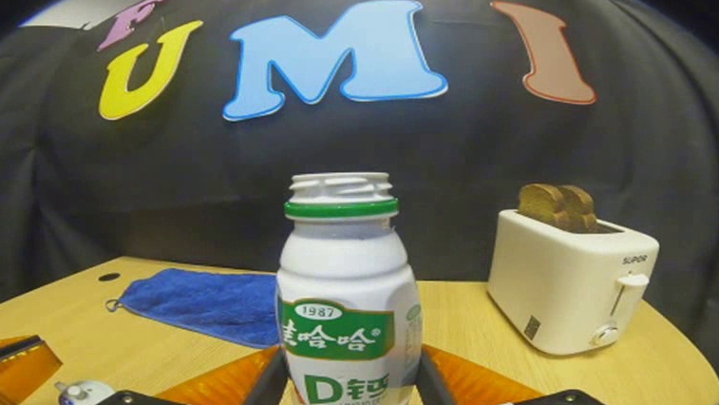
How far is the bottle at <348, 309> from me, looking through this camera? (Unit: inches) 3.6
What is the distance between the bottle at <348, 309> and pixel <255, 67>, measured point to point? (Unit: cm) 44.8
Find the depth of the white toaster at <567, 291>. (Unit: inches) 8.0
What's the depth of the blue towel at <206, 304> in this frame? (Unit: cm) 30.7
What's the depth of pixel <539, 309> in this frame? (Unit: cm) 23.8
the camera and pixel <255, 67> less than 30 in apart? yes
